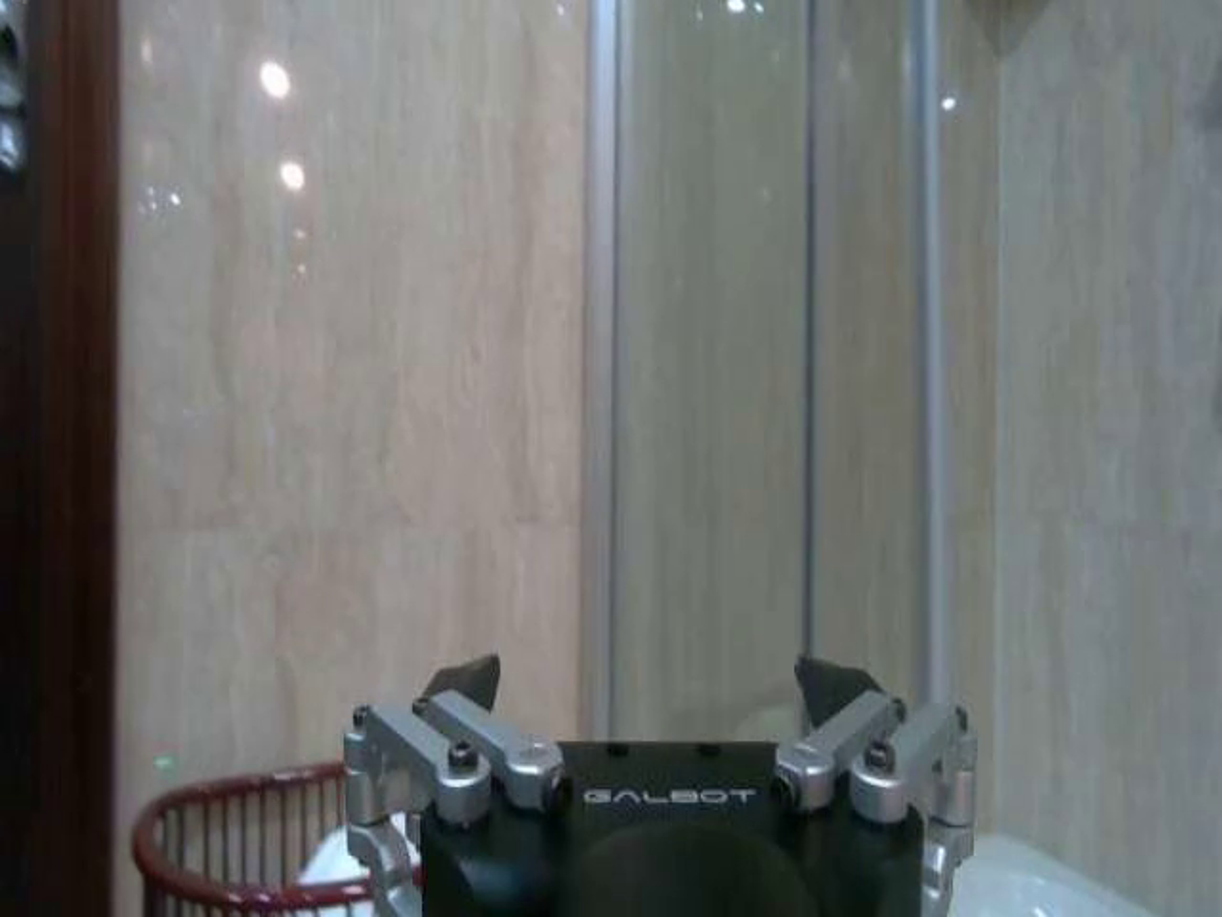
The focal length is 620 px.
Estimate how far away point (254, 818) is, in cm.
62.0
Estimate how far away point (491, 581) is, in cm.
72.7
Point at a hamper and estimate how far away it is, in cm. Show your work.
Pixel: (239, 841)
Endpoints: (136, 865), (323, 837)
Apparent size = √((323 - 136)² + (865 - 837)²) = 189 px
Real size ≈ 18.1 cm
Distance from the camera = focal length · real size / apparent size = 620 · 18.1 / 189 = 59.4 cm
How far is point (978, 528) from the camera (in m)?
1.097
